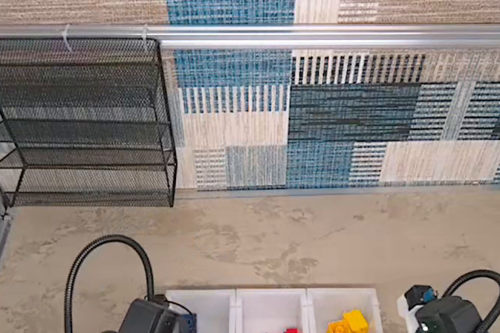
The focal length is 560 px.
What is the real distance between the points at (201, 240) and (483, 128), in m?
0.62
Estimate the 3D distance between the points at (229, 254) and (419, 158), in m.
0.46
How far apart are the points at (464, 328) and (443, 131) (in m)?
0.66
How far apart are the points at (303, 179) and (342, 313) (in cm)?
37.8
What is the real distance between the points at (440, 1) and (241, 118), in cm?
41.4
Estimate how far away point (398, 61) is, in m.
1.04
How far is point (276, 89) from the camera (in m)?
1.07
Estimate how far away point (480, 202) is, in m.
1.23
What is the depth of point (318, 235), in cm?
115.8
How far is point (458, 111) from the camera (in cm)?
112.5
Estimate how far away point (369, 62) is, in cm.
103.7
